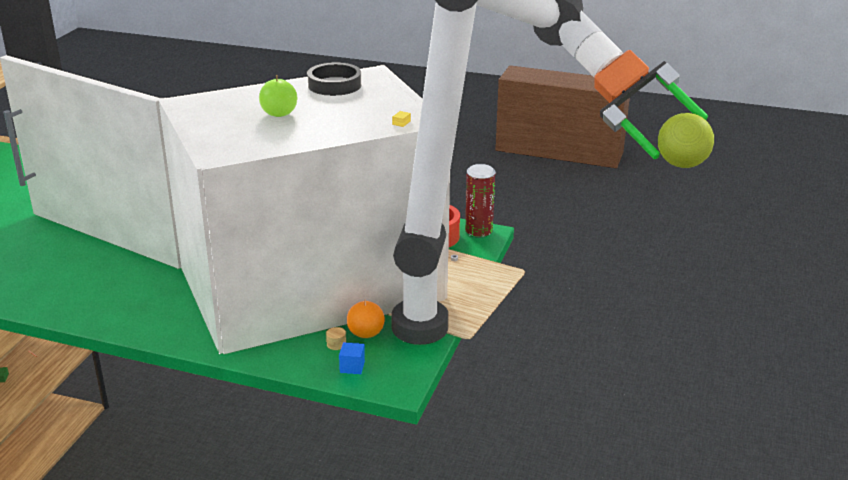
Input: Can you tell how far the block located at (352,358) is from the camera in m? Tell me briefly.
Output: Maybe 1.55 m.
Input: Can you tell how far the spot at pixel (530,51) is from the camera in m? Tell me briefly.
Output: Maybe 5.11 m.
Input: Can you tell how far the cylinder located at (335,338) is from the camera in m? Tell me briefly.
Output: Maybe 1.60 m.
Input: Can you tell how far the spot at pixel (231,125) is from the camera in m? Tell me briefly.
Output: Maybe 1.57 m.
